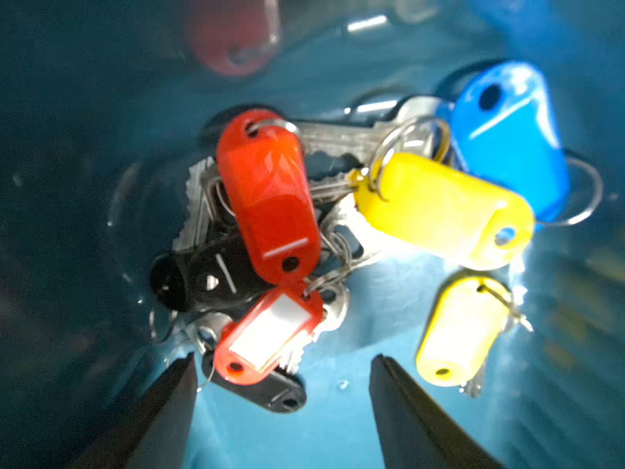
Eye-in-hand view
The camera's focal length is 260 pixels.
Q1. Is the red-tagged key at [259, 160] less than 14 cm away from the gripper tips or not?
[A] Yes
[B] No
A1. A

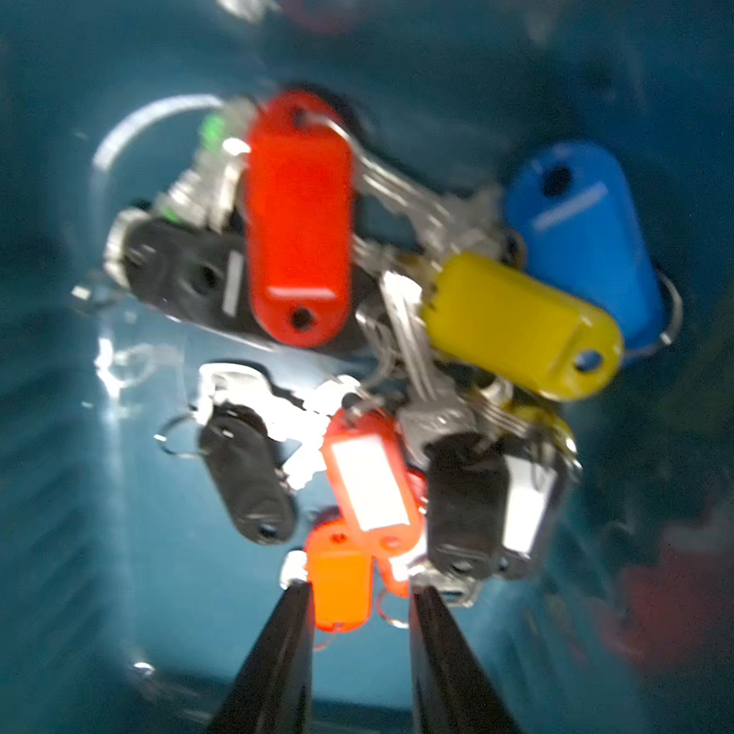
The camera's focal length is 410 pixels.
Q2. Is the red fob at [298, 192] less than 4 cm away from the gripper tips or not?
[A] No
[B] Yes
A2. A

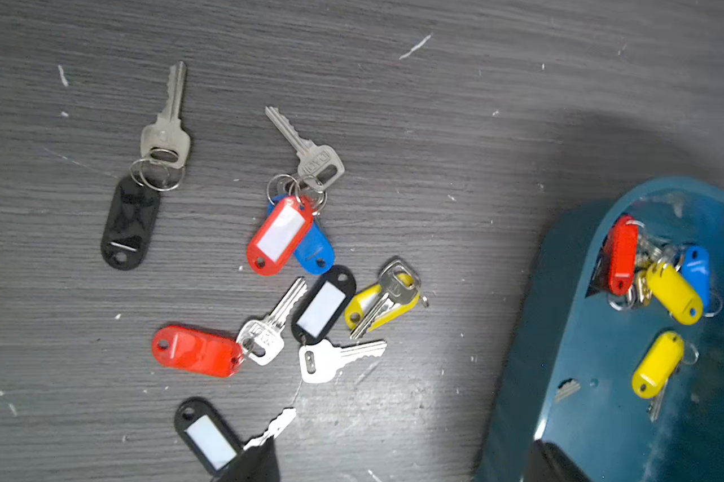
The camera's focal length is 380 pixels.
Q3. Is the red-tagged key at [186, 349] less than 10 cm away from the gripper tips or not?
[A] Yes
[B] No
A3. B

